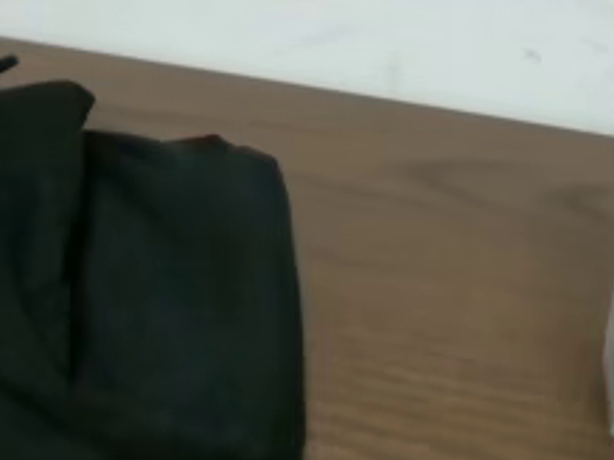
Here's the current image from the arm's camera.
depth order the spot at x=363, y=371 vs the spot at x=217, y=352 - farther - The spot at x=363, y=371
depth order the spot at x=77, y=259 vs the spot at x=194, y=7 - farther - The spot at x=194, y=7
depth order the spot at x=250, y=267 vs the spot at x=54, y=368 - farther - The spot at x=250, y=267
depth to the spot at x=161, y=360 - 315 mm
